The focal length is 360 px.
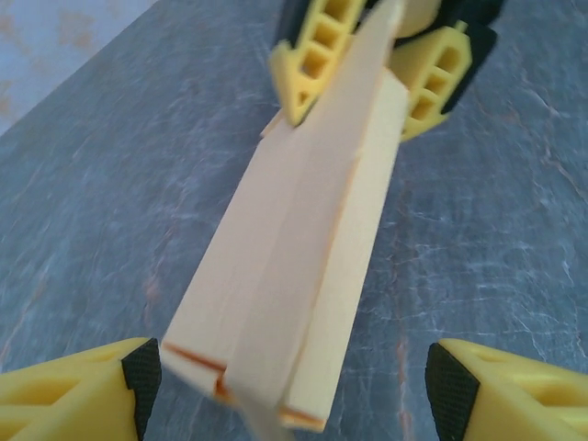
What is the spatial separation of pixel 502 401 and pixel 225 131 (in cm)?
31.1

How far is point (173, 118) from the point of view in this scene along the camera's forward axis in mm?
370

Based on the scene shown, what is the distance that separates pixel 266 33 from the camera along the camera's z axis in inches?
16.80

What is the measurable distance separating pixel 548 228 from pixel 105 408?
23.4cm

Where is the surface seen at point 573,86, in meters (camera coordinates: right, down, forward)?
(0.209, -0.099, 0.264)

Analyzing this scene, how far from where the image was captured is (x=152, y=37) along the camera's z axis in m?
0.502

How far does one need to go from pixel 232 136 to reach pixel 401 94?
0.212 metres

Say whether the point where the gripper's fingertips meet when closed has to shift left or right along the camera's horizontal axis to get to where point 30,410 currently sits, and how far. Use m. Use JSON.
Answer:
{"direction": "left", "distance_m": 0.043}

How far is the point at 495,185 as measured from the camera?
0.232m

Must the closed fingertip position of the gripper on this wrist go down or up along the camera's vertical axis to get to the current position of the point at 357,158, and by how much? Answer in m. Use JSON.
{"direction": "up", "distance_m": 0.055}

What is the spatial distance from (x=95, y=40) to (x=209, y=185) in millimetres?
383

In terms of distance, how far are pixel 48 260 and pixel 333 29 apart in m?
0.281

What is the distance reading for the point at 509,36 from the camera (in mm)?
315

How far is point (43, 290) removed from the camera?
0.899 ft

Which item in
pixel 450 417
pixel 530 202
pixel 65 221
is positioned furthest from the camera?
pixel 65 221

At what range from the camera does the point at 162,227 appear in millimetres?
283

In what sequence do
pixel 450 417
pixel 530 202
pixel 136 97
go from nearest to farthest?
pixel 450 417 → pixel 530 202 → pixel 136 97

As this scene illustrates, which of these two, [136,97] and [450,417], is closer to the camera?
[450,417]

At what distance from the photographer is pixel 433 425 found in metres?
0.166

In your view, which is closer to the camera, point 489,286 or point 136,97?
point 489,286

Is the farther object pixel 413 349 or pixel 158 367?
pixel 413 349

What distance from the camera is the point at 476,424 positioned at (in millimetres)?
70

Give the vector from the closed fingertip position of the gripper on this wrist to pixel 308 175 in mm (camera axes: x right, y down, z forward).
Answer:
(6, -52, 43)

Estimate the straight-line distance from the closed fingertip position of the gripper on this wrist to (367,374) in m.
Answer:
0.110

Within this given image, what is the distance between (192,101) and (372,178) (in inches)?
12.21

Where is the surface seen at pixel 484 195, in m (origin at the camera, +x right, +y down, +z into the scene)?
(0.125, -0.017, 0.230)

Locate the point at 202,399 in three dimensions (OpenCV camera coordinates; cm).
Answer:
(-4.8, 9.8, 19.9)
